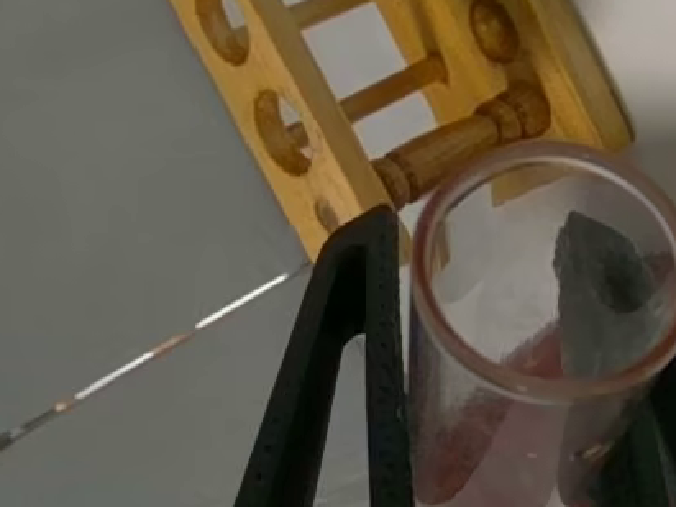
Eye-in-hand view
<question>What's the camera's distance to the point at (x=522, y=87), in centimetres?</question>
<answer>I'd say 28.8 centimetres.</answer>
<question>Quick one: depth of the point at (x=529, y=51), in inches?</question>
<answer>It's about 11.1 inches away.</answer>
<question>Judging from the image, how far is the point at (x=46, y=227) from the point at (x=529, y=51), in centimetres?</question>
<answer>roughly 22.9 centimetres</answer>
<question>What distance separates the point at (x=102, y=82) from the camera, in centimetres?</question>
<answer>Maybe 44.9 centimetres.</answer>
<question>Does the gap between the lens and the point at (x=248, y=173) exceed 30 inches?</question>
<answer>No.</answer>
